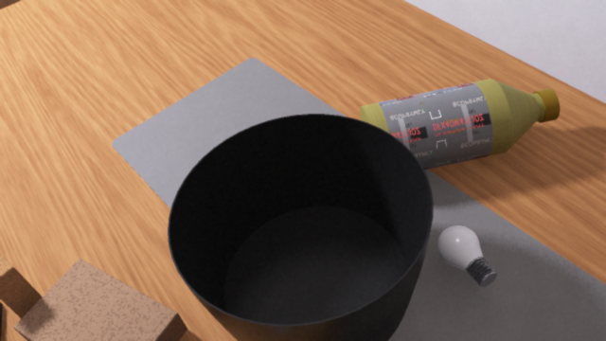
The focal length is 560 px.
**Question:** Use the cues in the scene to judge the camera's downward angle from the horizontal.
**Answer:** 47°.

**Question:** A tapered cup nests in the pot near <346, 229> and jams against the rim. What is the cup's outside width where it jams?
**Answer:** 18.2 centimeters.

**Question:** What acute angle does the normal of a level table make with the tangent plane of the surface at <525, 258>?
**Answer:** 90°.

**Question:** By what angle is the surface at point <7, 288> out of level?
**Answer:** 90°.

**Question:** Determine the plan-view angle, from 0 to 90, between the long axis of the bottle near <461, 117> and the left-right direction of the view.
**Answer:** 9°.

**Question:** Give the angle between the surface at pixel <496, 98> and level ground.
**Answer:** 18°.

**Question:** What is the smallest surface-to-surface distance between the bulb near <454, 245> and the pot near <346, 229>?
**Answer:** 2.2 centimeters.

